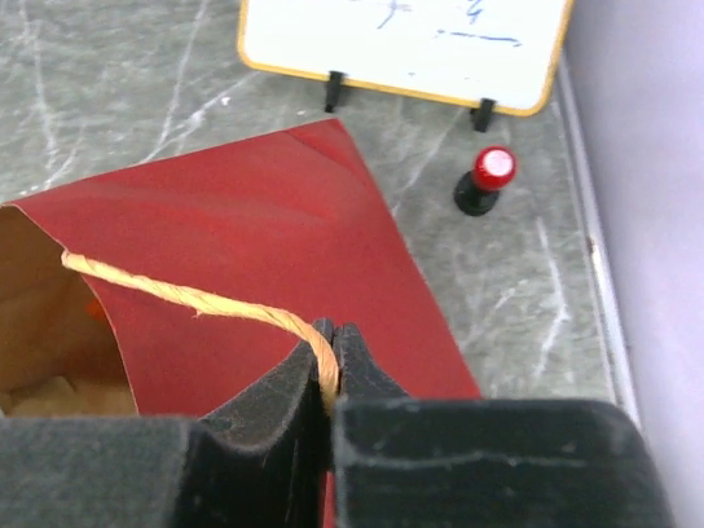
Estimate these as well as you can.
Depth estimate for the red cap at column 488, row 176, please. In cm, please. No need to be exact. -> 42 centimetres.
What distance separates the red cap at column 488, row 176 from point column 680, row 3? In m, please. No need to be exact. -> 0.21 metres.
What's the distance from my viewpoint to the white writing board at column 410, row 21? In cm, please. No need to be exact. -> 47 centimetres.
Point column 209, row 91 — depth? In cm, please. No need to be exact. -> 51 centimetres.
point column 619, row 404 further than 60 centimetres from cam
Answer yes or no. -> No.
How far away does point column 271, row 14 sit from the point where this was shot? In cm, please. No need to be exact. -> 48 centimetres.
